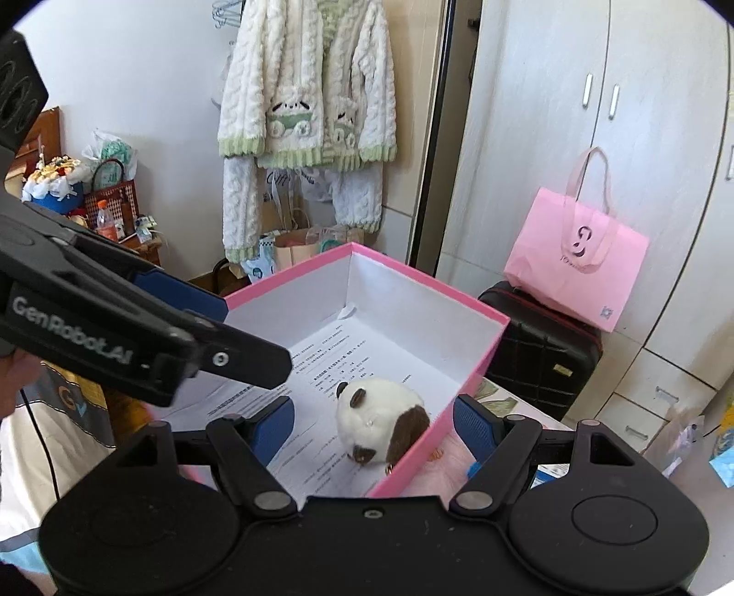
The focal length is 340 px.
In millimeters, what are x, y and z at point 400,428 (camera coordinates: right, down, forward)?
(18, 71, 220)

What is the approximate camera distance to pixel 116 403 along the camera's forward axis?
891mm

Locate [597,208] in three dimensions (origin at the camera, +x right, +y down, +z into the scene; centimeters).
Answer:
(57.4, -29.5, 70.8)

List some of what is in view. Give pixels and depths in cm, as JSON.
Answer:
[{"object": "plush", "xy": [381, 420], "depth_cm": 24.8}]

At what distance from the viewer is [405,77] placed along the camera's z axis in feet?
3.016

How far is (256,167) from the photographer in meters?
0.863

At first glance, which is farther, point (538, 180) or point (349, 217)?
point (349, 217)

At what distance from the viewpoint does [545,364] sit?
2.443 ft

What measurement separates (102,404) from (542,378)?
122.7cm

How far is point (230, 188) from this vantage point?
862mm

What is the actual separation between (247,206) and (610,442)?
39.74 inches

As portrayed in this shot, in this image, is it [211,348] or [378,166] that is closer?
[211,348]

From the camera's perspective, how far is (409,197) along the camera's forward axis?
1150mm

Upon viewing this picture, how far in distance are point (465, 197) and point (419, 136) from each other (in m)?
0.295

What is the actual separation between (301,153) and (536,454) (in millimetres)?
942

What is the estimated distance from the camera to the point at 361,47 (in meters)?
0.771

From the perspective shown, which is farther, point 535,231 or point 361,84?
point 361,84

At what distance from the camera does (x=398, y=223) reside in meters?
1.228
